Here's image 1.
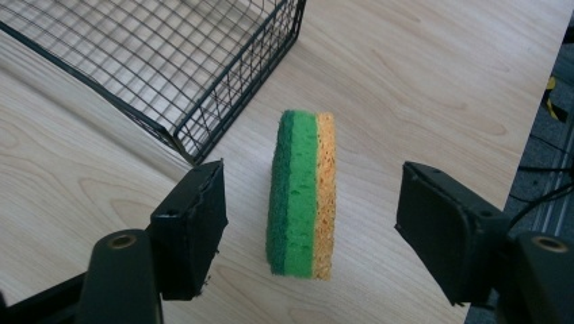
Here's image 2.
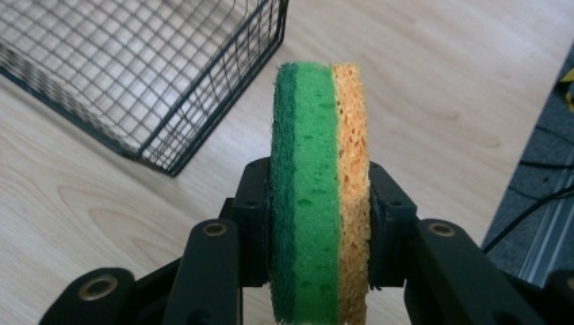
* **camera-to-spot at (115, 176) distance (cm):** 21.7
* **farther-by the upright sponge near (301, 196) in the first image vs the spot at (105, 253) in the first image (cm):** 6.1
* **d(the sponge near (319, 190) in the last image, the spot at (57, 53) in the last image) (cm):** 26.2
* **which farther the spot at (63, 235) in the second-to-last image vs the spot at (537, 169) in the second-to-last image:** spot at (537, 169) in the second-to-last image
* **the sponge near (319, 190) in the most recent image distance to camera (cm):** 7.5
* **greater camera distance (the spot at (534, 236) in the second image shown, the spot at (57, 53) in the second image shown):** spot at (534, 236) in the second image shown
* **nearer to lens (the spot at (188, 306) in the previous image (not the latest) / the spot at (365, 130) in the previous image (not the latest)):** spot at (188, 306) in the previous image (not the latest)
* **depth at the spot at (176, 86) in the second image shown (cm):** 23.3
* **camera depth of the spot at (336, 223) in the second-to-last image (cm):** 22.6
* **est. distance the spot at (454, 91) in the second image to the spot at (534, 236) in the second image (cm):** 96.1
